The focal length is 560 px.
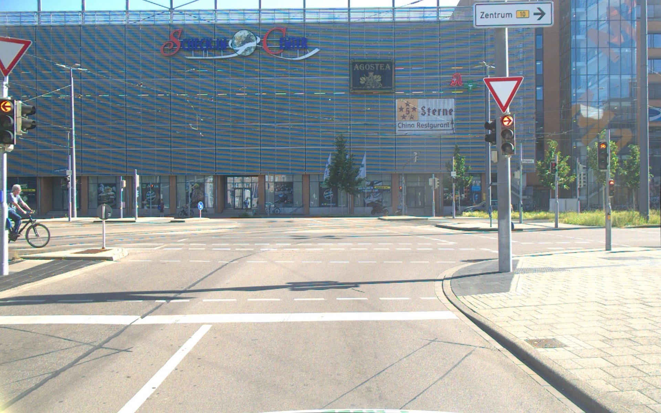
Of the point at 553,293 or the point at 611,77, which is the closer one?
the point at 553,293

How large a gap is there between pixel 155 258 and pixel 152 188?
46.2m

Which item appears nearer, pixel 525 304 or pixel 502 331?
pixel 502 331

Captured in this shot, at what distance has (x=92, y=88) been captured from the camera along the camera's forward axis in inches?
2623

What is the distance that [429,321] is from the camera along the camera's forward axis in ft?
23.7

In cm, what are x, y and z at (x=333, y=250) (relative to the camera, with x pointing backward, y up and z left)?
(-1672, -135, 7)

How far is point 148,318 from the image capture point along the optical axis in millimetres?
7106

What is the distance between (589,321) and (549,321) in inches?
18.0

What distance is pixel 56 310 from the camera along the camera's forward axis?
7656 mm

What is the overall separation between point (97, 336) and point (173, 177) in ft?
208

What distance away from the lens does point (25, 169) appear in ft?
219

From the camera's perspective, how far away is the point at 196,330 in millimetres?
6658

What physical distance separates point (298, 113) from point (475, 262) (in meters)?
54.1

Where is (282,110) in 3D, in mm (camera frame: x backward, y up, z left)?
(-66387, 10517, 6371)

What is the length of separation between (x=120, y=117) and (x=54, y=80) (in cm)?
890

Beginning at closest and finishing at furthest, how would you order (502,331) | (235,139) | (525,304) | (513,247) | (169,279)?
(502,331)
(525,304)
(169,279)
(513,247)
(235,139)

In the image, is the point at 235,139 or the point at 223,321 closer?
the point at 223,321

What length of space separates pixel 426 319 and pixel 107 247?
40.6 ft

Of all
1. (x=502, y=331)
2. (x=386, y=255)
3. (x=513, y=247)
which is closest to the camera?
(x=502, y=331)

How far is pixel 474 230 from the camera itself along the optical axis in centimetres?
2623

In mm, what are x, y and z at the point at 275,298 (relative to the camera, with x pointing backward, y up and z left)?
(-8854, -1443, 965)

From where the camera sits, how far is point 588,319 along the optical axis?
6815mm

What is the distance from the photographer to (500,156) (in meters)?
66.0
